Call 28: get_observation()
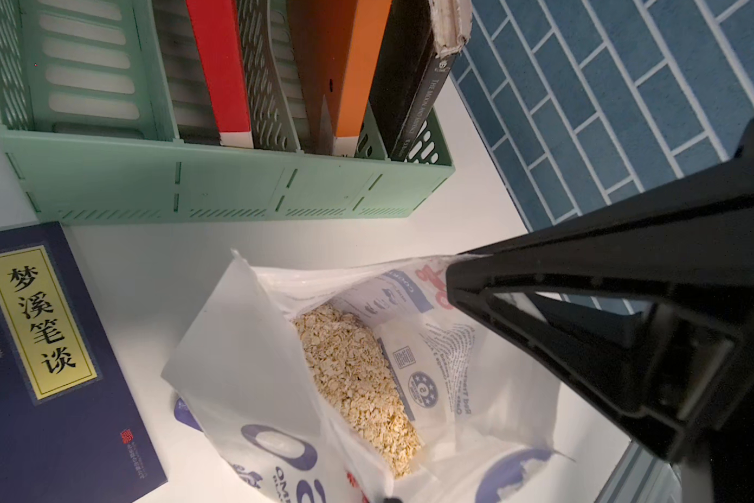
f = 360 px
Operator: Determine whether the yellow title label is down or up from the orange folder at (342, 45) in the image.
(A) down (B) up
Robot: A
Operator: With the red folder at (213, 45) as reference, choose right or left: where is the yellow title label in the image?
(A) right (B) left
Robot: B
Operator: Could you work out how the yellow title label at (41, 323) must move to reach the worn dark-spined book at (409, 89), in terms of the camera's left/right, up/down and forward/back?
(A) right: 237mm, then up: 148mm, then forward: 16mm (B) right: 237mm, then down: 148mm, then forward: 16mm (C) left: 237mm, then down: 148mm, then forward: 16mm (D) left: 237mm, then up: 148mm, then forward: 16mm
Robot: A
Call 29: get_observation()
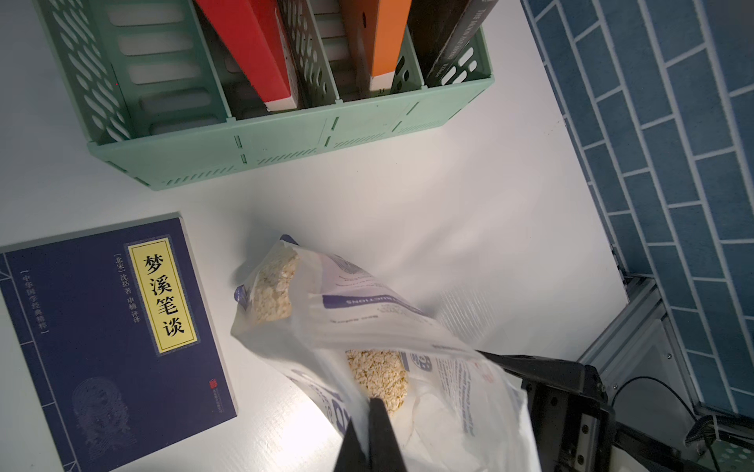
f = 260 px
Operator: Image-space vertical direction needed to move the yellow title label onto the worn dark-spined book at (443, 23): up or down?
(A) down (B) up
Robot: B
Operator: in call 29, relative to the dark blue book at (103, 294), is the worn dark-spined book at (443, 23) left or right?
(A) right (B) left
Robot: A
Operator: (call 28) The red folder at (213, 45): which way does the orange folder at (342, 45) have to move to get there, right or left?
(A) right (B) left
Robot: B
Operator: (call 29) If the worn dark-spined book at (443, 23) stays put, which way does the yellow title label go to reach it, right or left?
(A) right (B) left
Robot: A
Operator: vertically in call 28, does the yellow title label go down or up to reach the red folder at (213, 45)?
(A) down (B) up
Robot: B
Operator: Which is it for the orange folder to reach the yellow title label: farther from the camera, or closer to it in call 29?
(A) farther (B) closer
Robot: A
